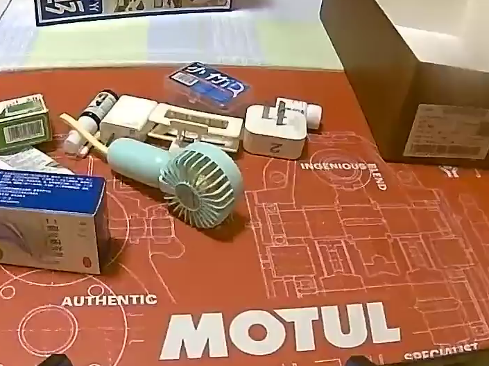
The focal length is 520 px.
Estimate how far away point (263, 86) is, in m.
0.571
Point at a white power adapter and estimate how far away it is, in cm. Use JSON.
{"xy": [279, 130], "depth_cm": 47.2}
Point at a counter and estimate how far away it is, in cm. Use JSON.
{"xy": [113, 33], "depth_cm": 62.9}
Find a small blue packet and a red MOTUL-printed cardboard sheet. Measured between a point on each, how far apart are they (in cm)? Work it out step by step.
Small blue packet: pixel (208, 83), depth ~ 51.1 cm
Red MOTUL-printed cardboard sheet: pixel (293, 241), depth ~ 41.7 cm
Gap in the image plane ~ 17.4 cm
Depth gap = 51.1 - 41.7 = 9.4 cm
Total distance = sqrt(gap in the image plane**2 + depth gap**2) = sqrt(17.4**2 + 9.4**2) = 19.8 cm
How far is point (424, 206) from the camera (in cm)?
45.9
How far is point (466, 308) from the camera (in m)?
0.382
